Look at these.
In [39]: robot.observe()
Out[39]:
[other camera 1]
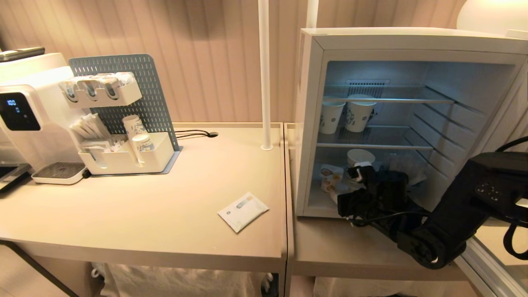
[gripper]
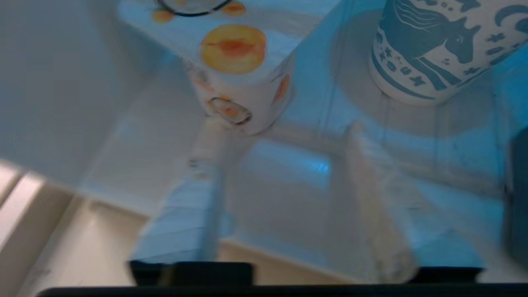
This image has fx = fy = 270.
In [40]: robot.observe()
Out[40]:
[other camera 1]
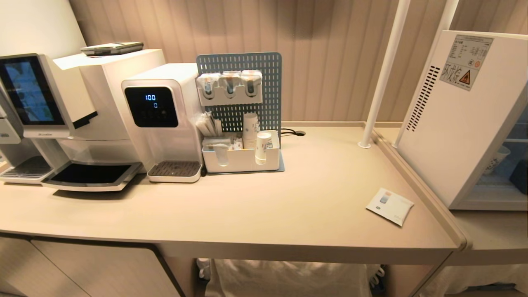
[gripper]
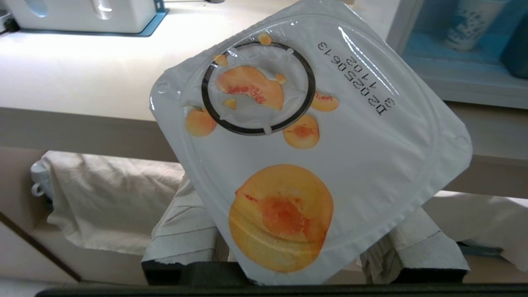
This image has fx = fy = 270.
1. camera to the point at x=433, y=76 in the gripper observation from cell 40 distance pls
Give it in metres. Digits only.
0.441
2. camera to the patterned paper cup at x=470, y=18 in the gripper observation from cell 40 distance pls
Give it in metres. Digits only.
0.472
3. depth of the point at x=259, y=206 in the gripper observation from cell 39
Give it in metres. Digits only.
0.159
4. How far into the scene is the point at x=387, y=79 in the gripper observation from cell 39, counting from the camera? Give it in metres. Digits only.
0.176
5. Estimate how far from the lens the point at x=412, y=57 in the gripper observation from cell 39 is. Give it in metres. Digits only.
0.155
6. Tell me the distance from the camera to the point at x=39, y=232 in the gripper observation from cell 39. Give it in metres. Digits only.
0.165
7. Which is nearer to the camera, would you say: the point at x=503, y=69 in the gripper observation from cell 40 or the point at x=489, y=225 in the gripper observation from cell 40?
point at x=503, y=69 in the gripper observation from cell 40
